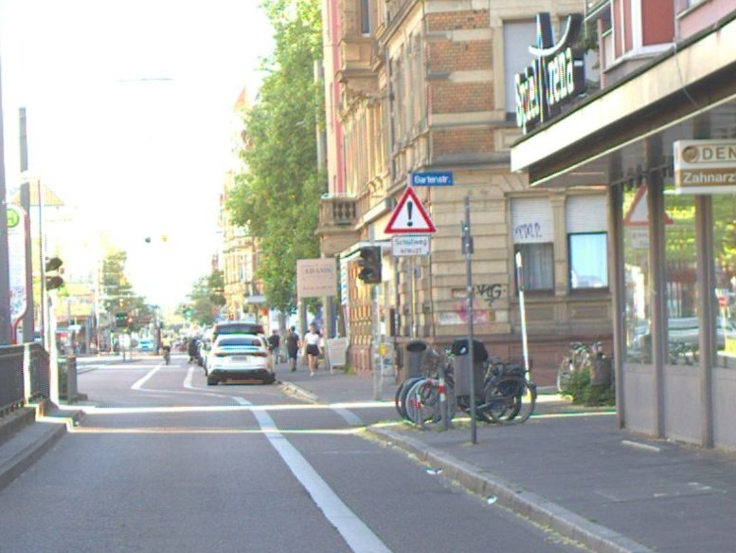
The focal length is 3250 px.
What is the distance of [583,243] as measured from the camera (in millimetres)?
68378

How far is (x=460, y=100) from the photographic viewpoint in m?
68.7

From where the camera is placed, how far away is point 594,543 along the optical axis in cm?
2318

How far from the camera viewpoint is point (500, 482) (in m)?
31.5

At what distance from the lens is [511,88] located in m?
68.5
